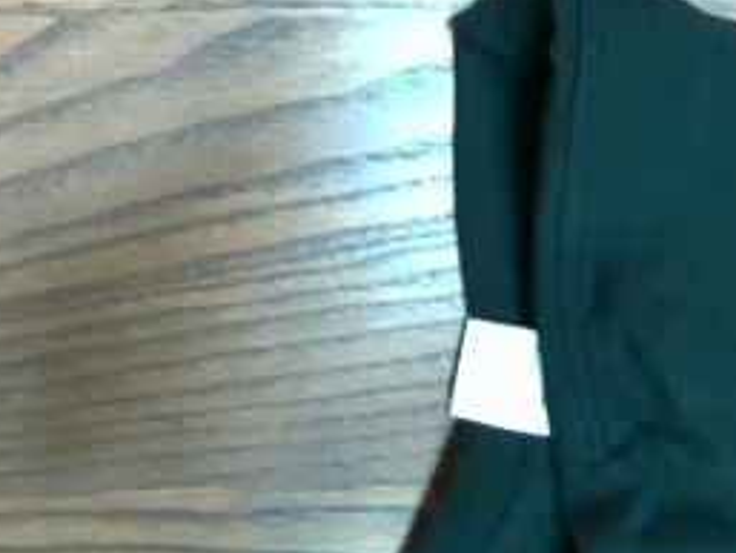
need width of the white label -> 22 mm
